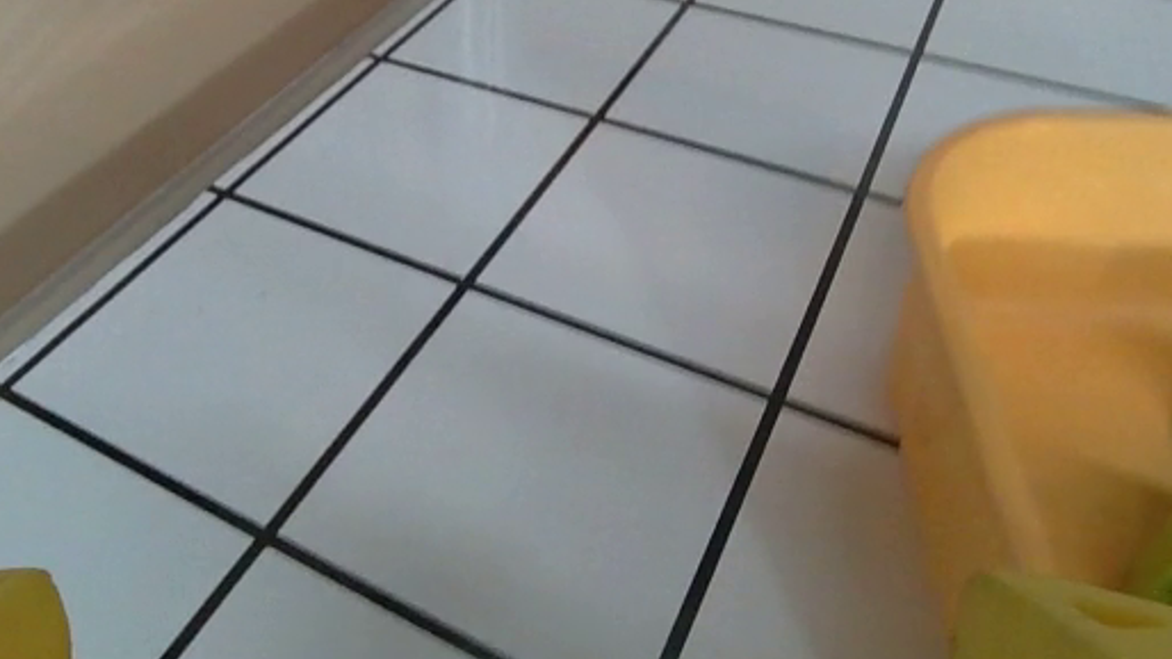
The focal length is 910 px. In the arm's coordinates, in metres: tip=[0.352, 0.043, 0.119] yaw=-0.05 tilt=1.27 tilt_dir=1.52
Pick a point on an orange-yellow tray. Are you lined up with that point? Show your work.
Orange-yellow tray: at (1068, 354)
Where the gripper would land if lowered vertically: below the picture
Gap right in the picture: about 0.157 m
Gap up in the picture: about 0.124 m
Picture right, in the arm's axes = (cos(yaw), sin(yaw)) = (cos(-0.05), sin(-0.05)) = (0.999, -0.050)
Picture up, in the arm's axes = (-sin(yaw), cos(yaw)) = (0.050, 0.999)
Move = gap right * picture right + gap up * picture up = 0.157 * (0.999, -0.050) + 0.124 * (0.050, 0.999) = (0.163, 0.116) m
Goal = tip + move = (0.352, 0.043) + (0.163, 0.116) = (0.515, 0.159) m
Length of the move = sqrt(0.163^2 + 0.116^2) = 0.200 m
Lined up (within 0.02 m)? 0.200 >= 0.02, so no
